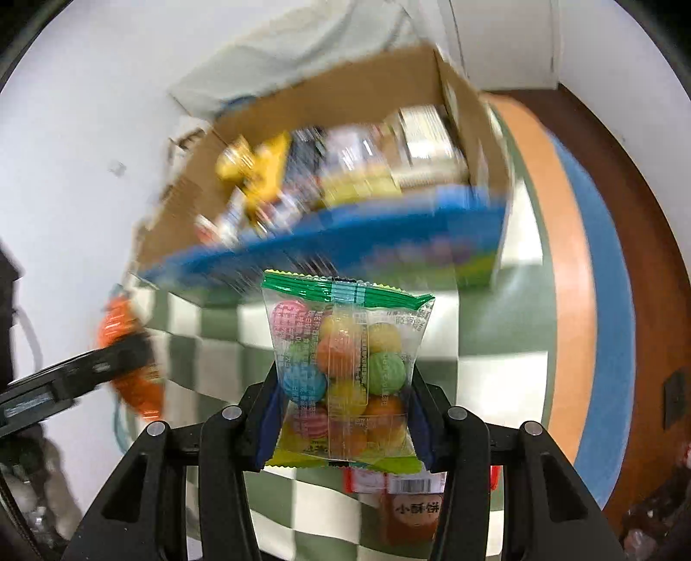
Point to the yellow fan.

can't see any yellow fan

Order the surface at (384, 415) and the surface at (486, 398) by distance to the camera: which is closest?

the surface at (384, 415)

